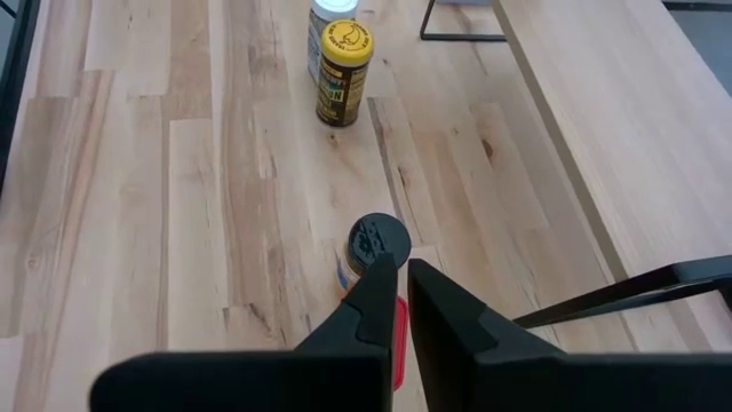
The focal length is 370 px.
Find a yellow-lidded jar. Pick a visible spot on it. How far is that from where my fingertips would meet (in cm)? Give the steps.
Where the fingertips would meet: at (403, 272), depth ≈ 10.9 cm
Yellow-lidded jar: at (347, 41), depth ≈ 33.8 cm
Ahead = object depth − fingertip depth = 33.8 − 10.9 = 22.9 cm
Right of the fingertips ≈ -2.9 cm
Down from the fingertips ≈ -17.1 cm
Straight-line distance = √(ahead² + right² + down²) = √(22.9² + (-2.9)² + (-17.1)²) = 28.7 cm
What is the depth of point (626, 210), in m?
0.263
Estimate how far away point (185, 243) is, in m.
0.346
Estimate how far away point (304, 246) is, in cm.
36.4
